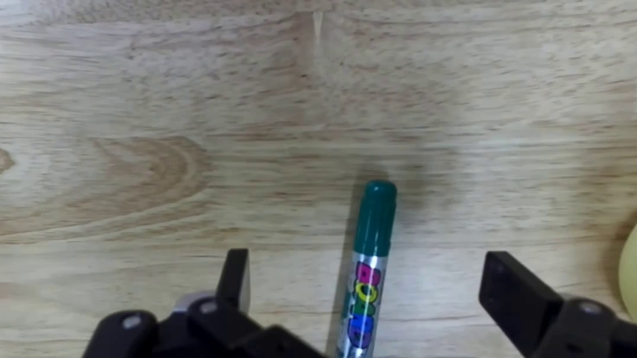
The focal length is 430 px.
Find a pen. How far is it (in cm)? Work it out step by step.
Position in the image: (371, 242)
Endpoints: (350, 270), (385, 276)
Span in pixels = √((385 - 350)² + (276 - 270)²) = 36 px
Physical span ≈ 1.6 cm
Depth = focal length × physical span / span in pixels = 430 × 1.6 / 36 = 19.1 cm
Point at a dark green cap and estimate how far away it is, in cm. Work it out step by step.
Position in the image: (380, 195)
Endpoints: (370, 255), (381, 180)
Span in pixels = √((381 - 370)² + (255 - 180)²) = 76 px
Physical span ≈ 3.4 cm
Depth = focal length × physical span / span in pixels = 430 × 3.4 / 76 = 19.2 cm
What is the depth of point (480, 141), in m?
0.199
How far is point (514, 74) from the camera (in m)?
0.191
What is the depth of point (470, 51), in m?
0.190
